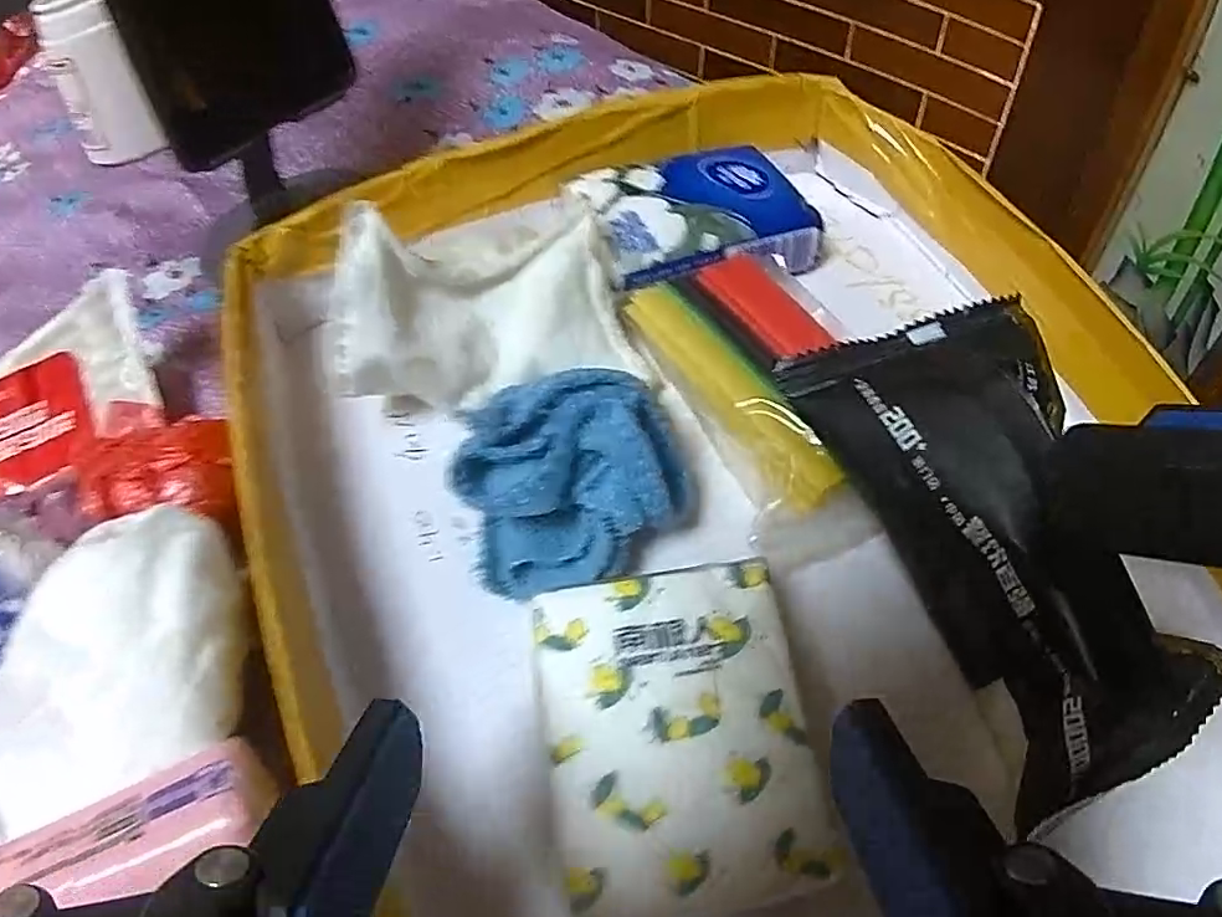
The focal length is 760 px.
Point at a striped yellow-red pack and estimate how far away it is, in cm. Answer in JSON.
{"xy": [730, 347], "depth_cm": 20.1}
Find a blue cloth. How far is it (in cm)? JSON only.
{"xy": [569, 483], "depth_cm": 17.0}
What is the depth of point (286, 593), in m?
0.154
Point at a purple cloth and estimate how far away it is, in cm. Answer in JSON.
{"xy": [10, 223], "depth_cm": 28.6}
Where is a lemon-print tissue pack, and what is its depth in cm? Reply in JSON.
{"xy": [681, 744], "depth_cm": 14.2}
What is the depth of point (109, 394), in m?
0.197
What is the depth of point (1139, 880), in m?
0.142
